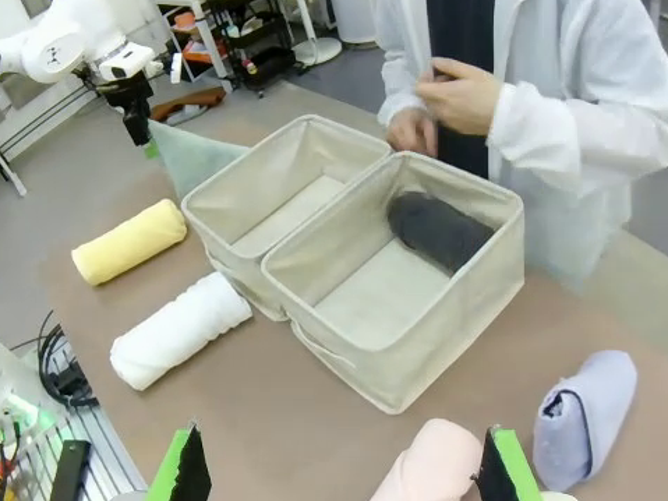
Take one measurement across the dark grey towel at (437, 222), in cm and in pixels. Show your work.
Actual size ≈ 8.2 cm
Opposite edges: (418, 253), (449, 205)
Apparent size = √((449 - 418)² + (253 - 205)²) = 57 px
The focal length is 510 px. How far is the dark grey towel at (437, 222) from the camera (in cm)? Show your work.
Depth = focal length × actual size / apparent size = 510 × 8.2 / 57 = 73.4 cm
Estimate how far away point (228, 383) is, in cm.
70.1
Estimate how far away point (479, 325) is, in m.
0.633
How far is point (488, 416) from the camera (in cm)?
57.6
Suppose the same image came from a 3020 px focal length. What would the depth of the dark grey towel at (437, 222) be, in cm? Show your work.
Depth = focal length × actual size / apparent size = 3020 × 8.2 / 57 = 434.5 cm
